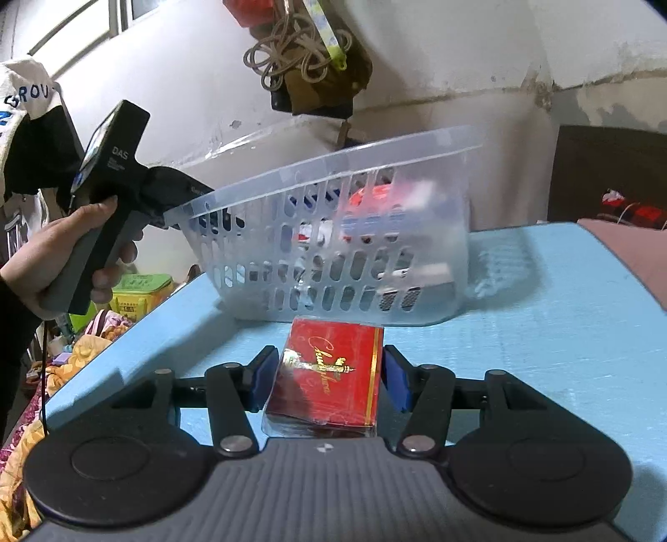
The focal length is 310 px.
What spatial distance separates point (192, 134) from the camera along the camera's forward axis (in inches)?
34.75

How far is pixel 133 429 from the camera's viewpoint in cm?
5.2

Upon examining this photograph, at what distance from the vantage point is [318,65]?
23.71 inches

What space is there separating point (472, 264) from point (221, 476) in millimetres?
275

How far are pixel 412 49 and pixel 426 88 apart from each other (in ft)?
0.477

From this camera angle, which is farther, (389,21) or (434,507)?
(389,21)

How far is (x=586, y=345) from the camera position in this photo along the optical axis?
0.136 m

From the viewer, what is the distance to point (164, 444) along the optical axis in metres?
0.050

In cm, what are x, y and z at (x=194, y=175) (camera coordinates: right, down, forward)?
(-45.8, -35.1, 93.2)

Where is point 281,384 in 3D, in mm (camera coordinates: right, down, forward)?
(-19, 40, 115)

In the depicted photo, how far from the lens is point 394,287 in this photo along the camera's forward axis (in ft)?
0.662

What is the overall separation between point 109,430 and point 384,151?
17.0cm

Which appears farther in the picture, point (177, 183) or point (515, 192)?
point (515, 192)

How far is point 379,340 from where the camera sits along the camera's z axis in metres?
0.125

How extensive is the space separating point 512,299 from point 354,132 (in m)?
0.802

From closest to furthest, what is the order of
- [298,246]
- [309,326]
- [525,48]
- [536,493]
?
1. [536,493]
2. [309,326]
3. [298,246]
4. [525,48]

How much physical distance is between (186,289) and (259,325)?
0.238 m

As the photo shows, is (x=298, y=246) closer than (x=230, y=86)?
Yes

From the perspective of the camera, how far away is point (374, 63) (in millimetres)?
801

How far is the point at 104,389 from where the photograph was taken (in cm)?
23.3

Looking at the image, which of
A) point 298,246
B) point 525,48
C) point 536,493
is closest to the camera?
point 536,493

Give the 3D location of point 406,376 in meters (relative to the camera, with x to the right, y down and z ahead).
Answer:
(0.025, 0.032, 0.096)

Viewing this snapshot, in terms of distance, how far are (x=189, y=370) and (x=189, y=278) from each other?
34.74 inches
